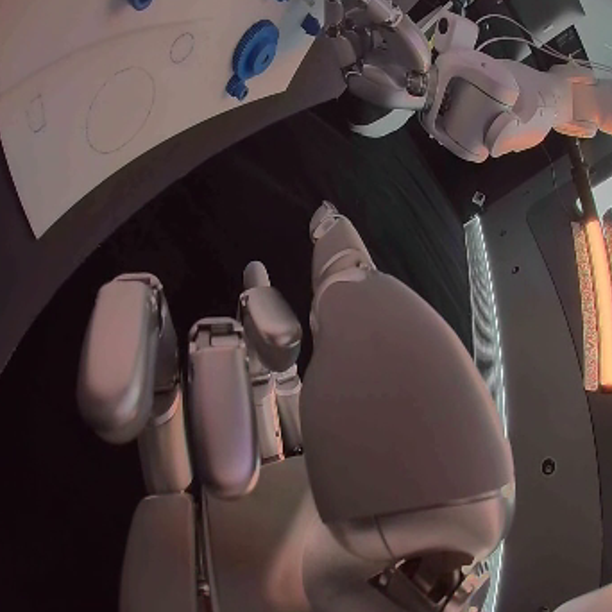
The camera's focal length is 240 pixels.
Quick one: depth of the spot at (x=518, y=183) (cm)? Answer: Roughly 180.6 centimeters from the viewpoint.
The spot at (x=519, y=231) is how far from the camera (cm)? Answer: 154.9 centimeters from the camera.
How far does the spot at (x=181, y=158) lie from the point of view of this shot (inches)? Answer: Close to 11.0 inches.
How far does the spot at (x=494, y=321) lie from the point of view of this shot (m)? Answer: Approximately 1.376 meters.
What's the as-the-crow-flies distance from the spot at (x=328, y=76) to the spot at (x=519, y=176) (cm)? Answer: Around 261.1 centimeters.
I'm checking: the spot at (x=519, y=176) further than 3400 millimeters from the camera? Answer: no
